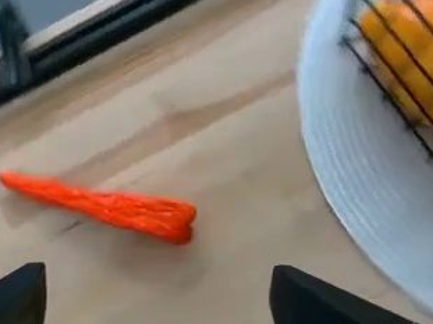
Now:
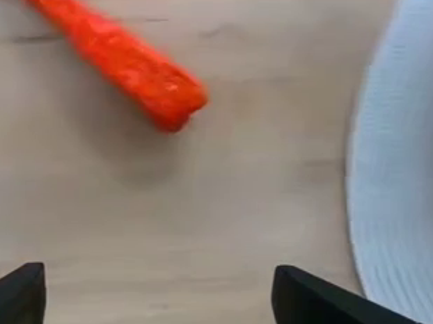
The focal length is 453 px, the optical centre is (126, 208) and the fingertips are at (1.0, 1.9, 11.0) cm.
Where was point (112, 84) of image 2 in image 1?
[132, 231]
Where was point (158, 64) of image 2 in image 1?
[152, 204]
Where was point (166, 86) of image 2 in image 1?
[164, 215]
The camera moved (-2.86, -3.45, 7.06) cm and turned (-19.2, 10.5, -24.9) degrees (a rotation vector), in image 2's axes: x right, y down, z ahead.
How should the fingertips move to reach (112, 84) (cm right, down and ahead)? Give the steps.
Match in image 1: (132, 231)
Lens distortion: small
With the camera's turn undone = (132, 231) rotated by (19.2, -10.5, 24.9) degrees = (72, 61)
Parallax in x = 72 - 112 = -40 px
Pixels from centre = 72 - 126 = -54 px
Depth = (focal length * move right - pixels from centre * move ahead) / parallax = (453 * (-2.86) - (-54) * 7.06) / (-40) = (-1295.58 - (-381.24)) / (-40) = -914.34 / (-40) = 22.9 cm
Right of the camera = (x - centre x) * depth / focal length = (112 - 126) * 22.9 / 453 = -0.7 cm
Down from the camera = (y - centre y) * depth / focal length = (84 - 208) * 22.9 / 453 = -6.3 cm
Offset = (right, down, depth) - fingertips = (-0.7, -6.3, 22.9) - (1.0, 1.9, 11.0) = (-1.7, -8.2, 11.9) cm
Is that point where the fingertips would close? no
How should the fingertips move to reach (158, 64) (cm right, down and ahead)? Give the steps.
Match in image 1: (152, 204)
Lens distortion: small
With the camera's turn undone = (152, 204) rotated by (19.2, -10.5, 24.9) degrees = (103, 44)
Parallax in x = 103 - 158 = -55 px
Pixels from centre = 103 - 126 = -23 px
Depth = (focal length * move right - pixels from centre * move ahead) / parallax = (453 * (-2.86) - (-23) * 7.06) / (-55) = (-1295.58 - (-162.38)) / (-55) = -1133.2 / (-55) = 20.6 cm
Right of the camera = (x - centre x) * depth / focal length = (158 - 126) * 20.6 / 453 = 1.5 cm
Down from the camera = (y - centre y) * depth / focal length = (64 - 208) * 20.6 / 453 = -6.5 cm
Offset = (right, down, depth) - fingertips = (1.5, -6.5, 20.6) - (1.0, 1.9, 11.0) = (0.5, -8.4, 9.6) cm
Is that point where the fingertips would close? no
